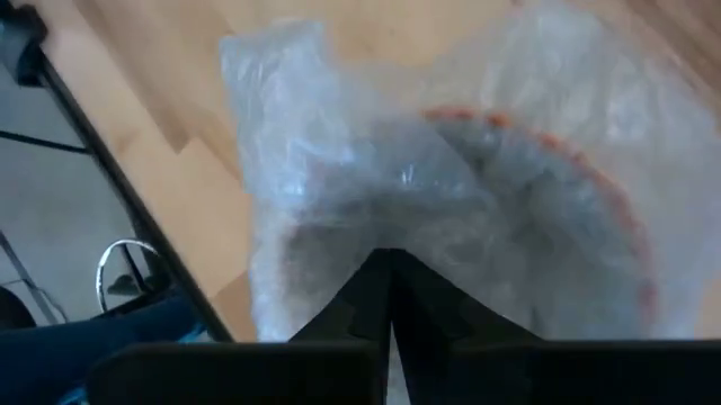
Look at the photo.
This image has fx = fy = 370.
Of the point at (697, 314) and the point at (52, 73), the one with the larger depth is the point at (52, 73).
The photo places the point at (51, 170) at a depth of 1490 millimeters.
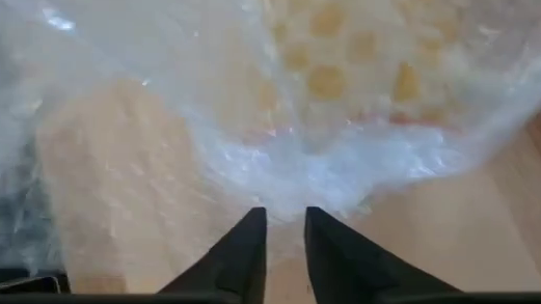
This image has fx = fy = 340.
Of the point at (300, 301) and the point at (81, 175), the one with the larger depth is the point at (81, 175).
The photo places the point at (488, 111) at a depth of 165 millimeters.
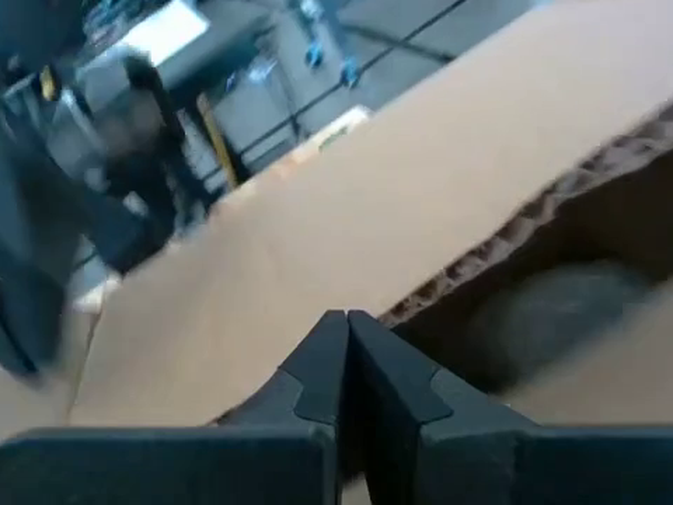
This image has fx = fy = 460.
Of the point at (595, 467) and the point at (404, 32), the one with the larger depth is the point at (404, 32).
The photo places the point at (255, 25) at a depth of 876 millimeters.
